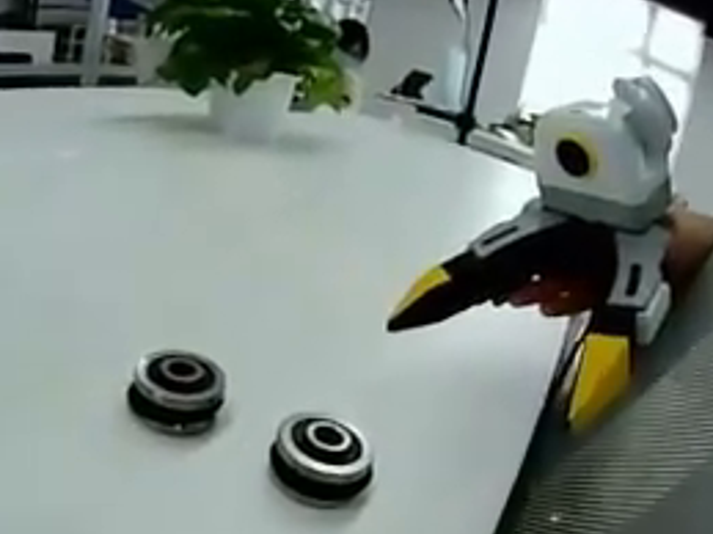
Looking through the camera, the spot at (119, 394) is about 252 millimeters away.
In this image, the depth of the spot at (612, 42) is roughly 4940 millimeters.
Straight-line distance, the spot at (384, 169) to the spot at (466, 524): 841 millimeters.
The spot at (615, 12) sits 4865 millimeters from the camera.
In the real scene, the spot at (612, 42) and the spot at (439, 78) are separated by 3691 millimeters, point to point.
Of the pair the spot at (466, 524) and the spot at (439, 78), the one farther out is the spot at (439, 78).
Weighing the spot at (384, 169) against the spot at (218, 238) for camera distance, the nearer is the spot at (218, 238).
